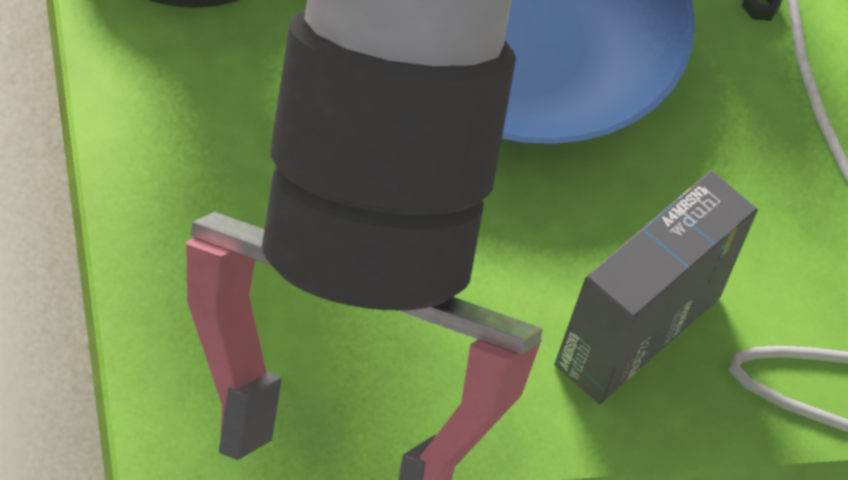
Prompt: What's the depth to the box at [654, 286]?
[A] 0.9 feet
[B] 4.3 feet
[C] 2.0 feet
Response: B

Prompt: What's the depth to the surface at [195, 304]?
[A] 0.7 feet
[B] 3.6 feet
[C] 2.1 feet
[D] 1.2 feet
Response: B

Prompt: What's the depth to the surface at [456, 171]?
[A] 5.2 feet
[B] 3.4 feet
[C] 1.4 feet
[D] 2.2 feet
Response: B

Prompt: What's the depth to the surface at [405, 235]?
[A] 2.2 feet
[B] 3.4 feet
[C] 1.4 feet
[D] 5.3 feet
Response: B

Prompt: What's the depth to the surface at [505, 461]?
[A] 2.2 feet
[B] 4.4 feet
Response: B

